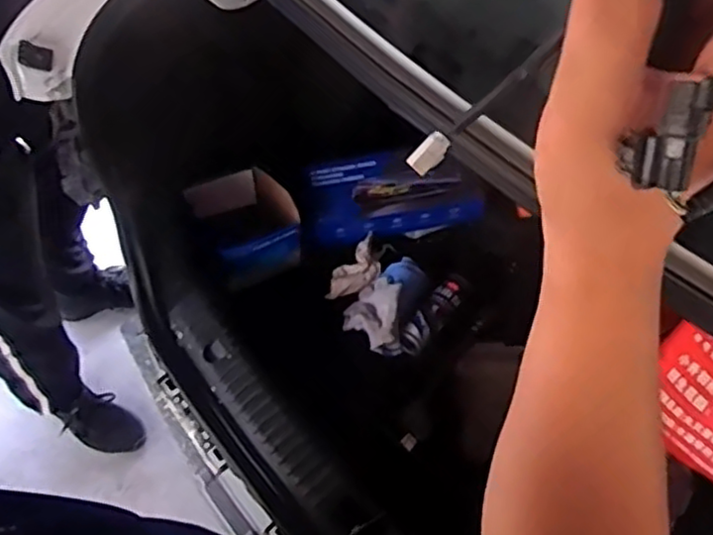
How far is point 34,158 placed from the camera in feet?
3.492

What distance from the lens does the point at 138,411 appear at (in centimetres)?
175.1

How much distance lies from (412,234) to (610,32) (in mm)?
1066

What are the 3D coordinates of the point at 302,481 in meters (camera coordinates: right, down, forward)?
(-0.072, 0.285, 0.894)

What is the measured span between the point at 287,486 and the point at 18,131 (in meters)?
0.638

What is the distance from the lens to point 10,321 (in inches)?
49.65

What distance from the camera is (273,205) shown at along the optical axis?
1151mm

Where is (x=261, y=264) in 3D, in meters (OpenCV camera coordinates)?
(-0.162, -0.006, 1.152)

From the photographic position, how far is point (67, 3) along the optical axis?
0.873 m

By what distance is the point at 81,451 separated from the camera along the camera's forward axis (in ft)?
5.516

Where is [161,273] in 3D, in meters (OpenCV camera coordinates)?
(-0.294, 0.010, 1.015)

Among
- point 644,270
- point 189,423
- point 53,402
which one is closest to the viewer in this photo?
point 644,270

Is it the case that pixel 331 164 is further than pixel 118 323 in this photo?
No

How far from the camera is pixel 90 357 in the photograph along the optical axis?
5.913 ft

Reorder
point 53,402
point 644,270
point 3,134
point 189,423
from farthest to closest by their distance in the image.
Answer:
point 53,402, point 189,423, point 3,134, point 644,270

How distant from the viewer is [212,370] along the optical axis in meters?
0.976

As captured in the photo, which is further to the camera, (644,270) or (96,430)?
(96,430)

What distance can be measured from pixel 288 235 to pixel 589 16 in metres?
0.954

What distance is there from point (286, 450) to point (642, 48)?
78.6cm

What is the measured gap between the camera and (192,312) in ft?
3.443

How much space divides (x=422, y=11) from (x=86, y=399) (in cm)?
119.0

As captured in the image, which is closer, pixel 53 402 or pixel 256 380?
pixel 256 380

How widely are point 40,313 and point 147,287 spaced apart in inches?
16.90
